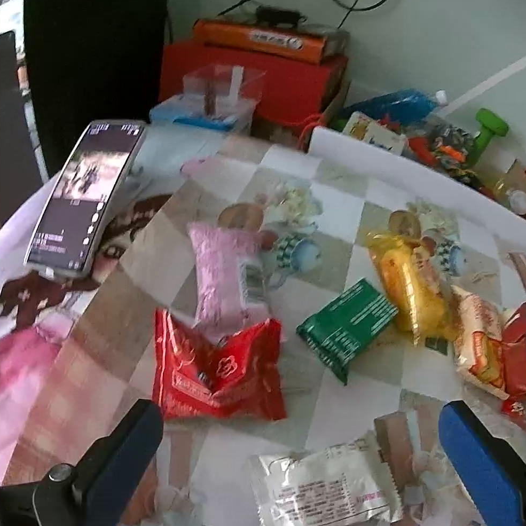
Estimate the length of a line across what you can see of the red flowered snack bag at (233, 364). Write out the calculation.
Actual span ≈ 6.9 cm
Endpoints: (157, 364), (276, 365)
Span in pixels = √((276 - 157)² + (365 - 364)²) = 119 px
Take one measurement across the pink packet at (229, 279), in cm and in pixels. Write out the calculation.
Actual span ≈ 4.7 cm
Endpoints: (197, 282), (264, 276)
Span in pixels = √((264 - 197)² + (282 - 276)²) = 67 px
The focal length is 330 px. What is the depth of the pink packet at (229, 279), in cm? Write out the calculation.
Depth = focal length · actual span / span in pixels = 330 · 4.7 / 67 = 23.1 cm
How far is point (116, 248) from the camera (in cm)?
24.8
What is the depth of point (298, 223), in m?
0.309
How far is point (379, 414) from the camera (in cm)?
22.2
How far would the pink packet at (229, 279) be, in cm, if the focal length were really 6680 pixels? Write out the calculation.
Depth = focal length · actual span / span in pixels = 6680 · 4.7 / 67 = 468.6 cm
